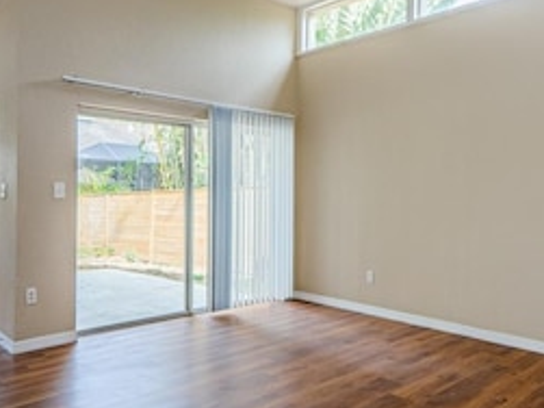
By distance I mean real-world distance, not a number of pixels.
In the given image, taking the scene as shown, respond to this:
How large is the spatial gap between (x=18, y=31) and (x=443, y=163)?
3.75 meters

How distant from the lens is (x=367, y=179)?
531 centimetres

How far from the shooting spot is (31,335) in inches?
157

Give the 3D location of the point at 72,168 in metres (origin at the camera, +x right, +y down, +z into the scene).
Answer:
(-1.68, -0.30, 4.27)

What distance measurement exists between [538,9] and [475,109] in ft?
2.93

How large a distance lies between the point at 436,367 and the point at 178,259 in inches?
106

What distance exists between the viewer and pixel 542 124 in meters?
4.04

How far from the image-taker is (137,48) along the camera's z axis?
15.0 feet

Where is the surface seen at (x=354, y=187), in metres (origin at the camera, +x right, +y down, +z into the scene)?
(0.89, -0.18, 5.45)

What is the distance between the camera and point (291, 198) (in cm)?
596

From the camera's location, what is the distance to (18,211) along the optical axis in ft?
13.0

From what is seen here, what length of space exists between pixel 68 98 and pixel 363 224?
3.09 metres

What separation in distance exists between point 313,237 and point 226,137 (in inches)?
61.1

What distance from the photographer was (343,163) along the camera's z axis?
5.55 m

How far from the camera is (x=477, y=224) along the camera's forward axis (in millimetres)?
4435

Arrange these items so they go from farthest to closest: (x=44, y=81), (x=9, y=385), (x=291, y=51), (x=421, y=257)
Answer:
(x=291, y=51) → (x=421, y=257) → (x=44, y=81) → (x=9, y=385)

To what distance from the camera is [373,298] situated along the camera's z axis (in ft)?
17.3

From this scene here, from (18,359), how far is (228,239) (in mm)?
2242

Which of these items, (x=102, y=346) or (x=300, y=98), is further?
(x=300, y=98)

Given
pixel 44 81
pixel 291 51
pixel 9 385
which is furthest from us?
pixel 291 51

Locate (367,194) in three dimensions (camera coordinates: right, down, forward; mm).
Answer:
(1002, -105, 5317)

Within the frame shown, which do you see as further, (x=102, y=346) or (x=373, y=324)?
(x=373, y=324)

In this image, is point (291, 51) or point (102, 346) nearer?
point (102, 346)
